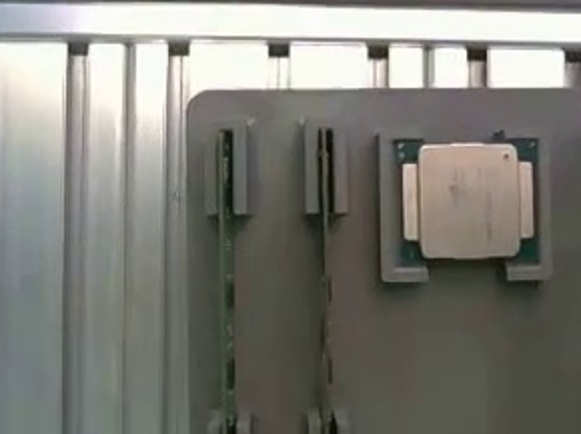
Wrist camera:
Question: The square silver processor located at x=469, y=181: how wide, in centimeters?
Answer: 3.8 centimeters

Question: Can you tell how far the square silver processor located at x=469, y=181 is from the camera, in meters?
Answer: 0.294 meters

